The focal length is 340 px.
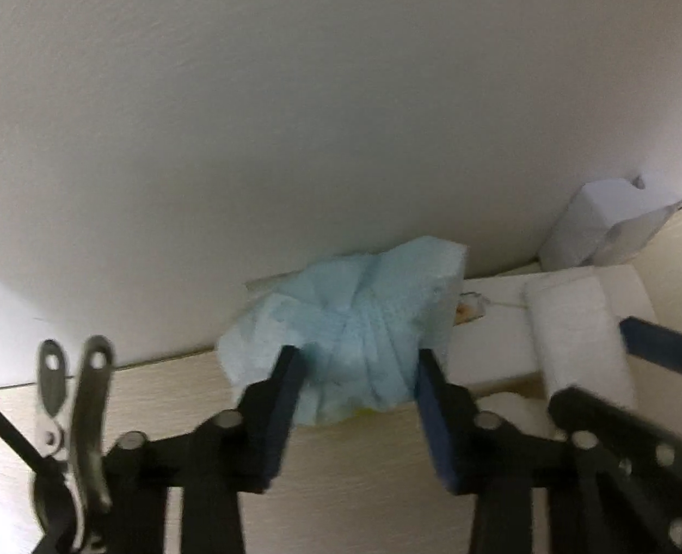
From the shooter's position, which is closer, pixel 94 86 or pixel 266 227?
pixel 94 86

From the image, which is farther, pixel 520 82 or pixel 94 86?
pixel 520 82

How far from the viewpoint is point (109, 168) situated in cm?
9.3

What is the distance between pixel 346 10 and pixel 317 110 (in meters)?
0.037

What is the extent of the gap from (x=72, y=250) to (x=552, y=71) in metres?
0.227

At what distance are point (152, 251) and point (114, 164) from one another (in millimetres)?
50

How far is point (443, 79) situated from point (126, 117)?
0.110m

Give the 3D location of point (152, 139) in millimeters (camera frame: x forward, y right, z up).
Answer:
(91, -63, 45)

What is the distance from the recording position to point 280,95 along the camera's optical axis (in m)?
0.094

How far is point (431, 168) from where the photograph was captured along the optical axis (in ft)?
0.460

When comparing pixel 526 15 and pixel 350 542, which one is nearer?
pixel 526 15

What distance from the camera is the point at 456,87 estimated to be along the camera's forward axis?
0.349 feet

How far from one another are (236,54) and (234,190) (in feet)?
0.183

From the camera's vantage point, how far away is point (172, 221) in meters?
0.124

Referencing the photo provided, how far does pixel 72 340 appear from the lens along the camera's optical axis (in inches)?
6.61

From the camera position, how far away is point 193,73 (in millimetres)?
78

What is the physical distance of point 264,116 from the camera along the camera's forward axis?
0.326 feet

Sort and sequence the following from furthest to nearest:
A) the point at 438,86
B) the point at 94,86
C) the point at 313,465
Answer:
the point at 313,465 > the point at 438,86 > the point at 94,86

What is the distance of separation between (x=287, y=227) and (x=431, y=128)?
0.249 ft

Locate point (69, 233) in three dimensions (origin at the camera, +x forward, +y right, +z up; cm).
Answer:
(10.7, -11.7, 1.8)

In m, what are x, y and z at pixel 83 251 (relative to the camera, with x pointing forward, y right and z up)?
(0.118, -0.117, 0.011)

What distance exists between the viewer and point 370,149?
0.409 ft

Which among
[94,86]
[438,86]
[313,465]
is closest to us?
[94,86]
